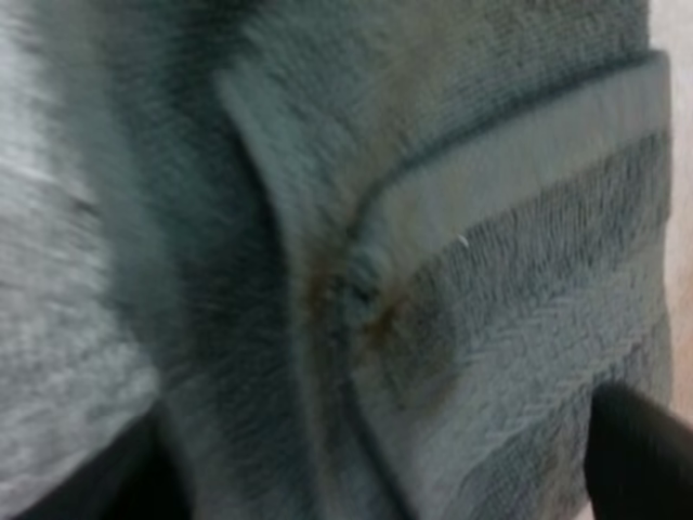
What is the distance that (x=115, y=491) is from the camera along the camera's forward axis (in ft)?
0.239

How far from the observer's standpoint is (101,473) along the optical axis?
75mm

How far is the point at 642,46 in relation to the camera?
199mm

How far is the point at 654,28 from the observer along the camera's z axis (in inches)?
7.94

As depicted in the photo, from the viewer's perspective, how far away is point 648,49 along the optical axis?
0.661ft

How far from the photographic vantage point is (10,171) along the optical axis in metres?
0.086

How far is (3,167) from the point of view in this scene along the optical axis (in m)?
0.084
